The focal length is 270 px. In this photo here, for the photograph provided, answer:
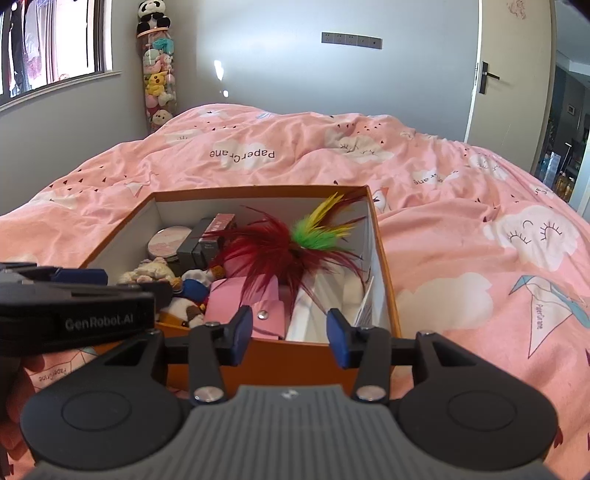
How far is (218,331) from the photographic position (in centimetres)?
9.3

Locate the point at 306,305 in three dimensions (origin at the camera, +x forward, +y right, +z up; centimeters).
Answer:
(25.0, 1.5, -5.2)

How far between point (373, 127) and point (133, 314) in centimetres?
95.8

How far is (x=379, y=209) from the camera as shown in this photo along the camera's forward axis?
19.09 inches

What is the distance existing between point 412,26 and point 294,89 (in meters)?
1.05

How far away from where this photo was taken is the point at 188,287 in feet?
0.90

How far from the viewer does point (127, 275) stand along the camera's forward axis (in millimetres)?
279

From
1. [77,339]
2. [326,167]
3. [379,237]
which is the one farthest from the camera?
[326,167]

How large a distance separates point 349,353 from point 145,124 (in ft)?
8.14

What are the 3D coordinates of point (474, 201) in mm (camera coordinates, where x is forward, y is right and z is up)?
(483, 389, 100)

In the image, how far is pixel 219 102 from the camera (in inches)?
78.88

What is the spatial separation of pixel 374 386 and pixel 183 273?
301 millimetres

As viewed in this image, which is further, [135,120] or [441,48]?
[135,120]

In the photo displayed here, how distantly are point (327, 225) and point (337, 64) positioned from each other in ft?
6.32

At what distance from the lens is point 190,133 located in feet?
2.80

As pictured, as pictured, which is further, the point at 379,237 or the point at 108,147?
the point at 108,147

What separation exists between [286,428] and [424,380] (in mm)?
41

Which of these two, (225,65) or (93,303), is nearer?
(93,303)

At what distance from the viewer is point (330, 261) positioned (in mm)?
280

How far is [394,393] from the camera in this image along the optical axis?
0.17 m

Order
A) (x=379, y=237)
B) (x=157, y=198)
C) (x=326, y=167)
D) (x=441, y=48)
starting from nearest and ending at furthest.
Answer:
(x=379, y=237), (x=157, y=198), (x=326, y=167), (x=441, y=48)

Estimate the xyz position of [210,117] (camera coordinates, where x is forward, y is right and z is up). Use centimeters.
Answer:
(104.8, -33.7, 55.5)

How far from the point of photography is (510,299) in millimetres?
188
